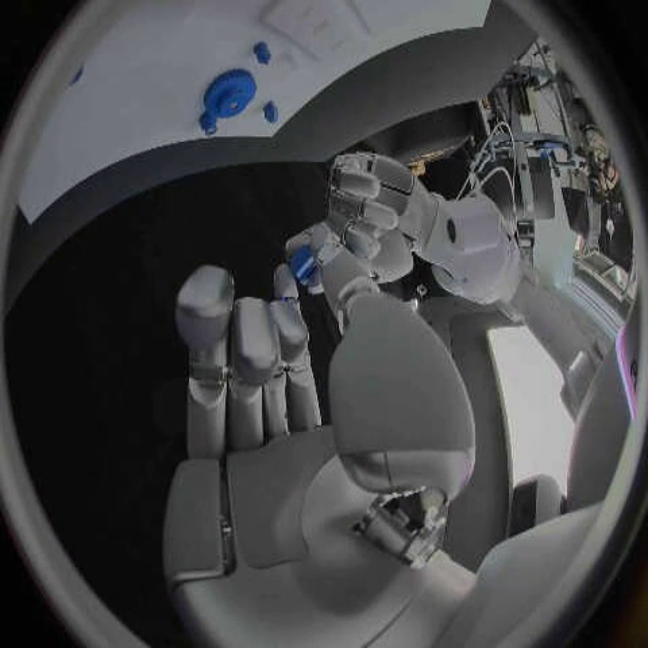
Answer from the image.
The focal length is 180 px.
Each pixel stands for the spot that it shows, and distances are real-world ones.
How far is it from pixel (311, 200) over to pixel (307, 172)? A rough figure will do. 17 centimetres
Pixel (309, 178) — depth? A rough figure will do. 101 centimetres
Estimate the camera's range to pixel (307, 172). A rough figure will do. 100 centimetres
